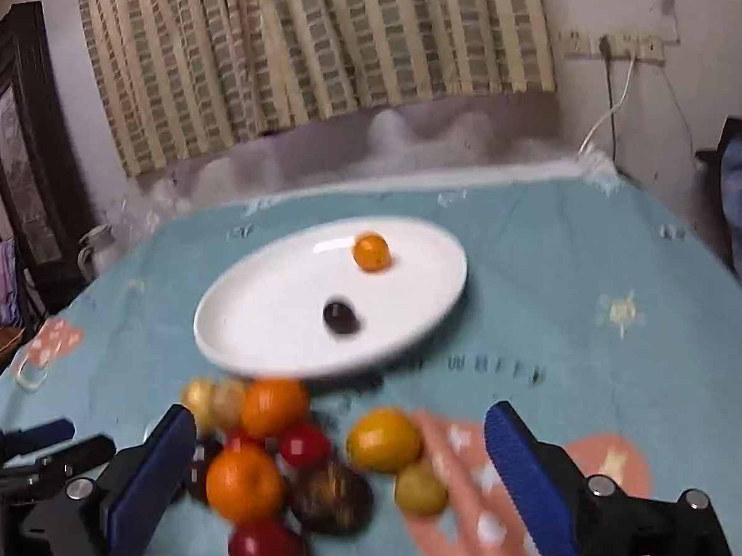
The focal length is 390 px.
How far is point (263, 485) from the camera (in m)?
0.19
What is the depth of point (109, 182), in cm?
137.8
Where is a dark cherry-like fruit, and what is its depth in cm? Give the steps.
Position in the image: (339, 315)
Edges: (331, 300), (348, 334)
Apparent size = √((348 - 331)² + (334 - 300)²) = 38 px
Real size ≈ 3.1 cm
Distance from the camera = focal length · real size / apparent size = 390 · 3.1 / 38 = 31.8 cm
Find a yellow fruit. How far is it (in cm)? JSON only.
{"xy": [384, 439], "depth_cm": 19.7}
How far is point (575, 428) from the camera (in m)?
0.19
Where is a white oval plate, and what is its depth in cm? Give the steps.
Position in the image: (259, 321)
Edges: (194, 330), (467, 270)
Apparent size = √((467 - 194)² + (330 - 270)²) = 280 px
Real size ≈ 24.9 cm
Distance from the camera = focal length · real size / apparent size = 390 · 24.9 / 280 = 34.7 cm
